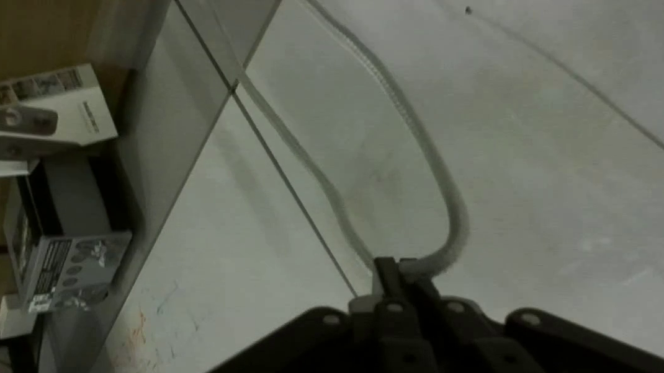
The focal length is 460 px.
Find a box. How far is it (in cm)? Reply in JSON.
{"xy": [12, 121], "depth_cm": 68.4}
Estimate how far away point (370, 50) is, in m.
0.423
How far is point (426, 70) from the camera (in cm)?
38.1
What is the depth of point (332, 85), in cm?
46.2
